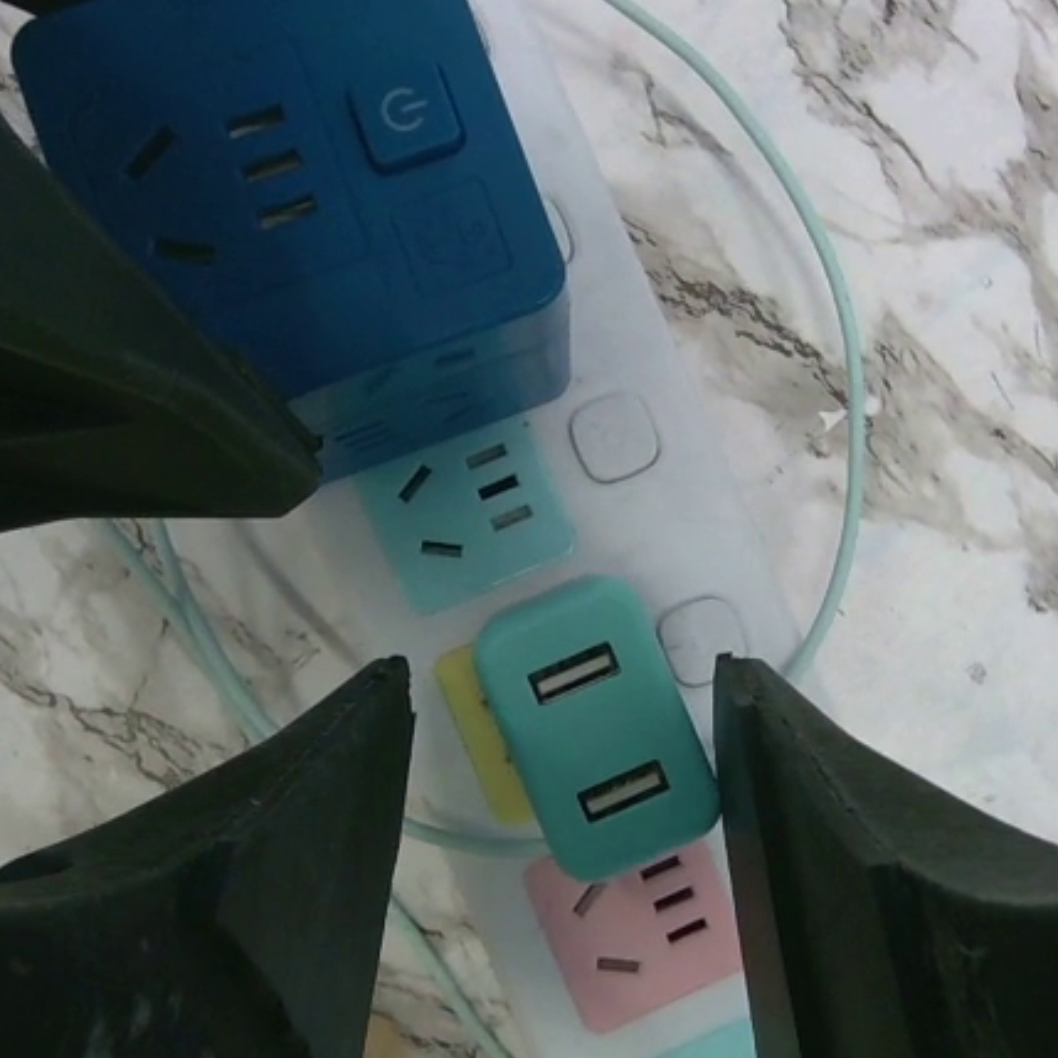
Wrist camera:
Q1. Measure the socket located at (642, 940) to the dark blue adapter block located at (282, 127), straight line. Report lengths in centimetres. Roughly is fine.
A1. about 15 cm

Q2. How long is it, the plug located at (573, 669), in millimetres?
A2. about 40 mm

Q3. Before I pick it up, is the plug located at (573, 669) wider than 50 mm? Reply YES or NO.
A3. NO

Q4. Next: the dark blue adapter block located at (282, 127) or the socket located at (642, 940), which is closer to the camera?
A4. the dark blue adapter block

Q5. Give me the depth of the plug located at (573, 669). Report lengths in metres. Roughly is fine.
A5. about 0.14 m

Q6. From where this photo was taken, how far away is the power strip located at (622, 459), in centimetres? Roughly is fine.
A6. about 19 cm

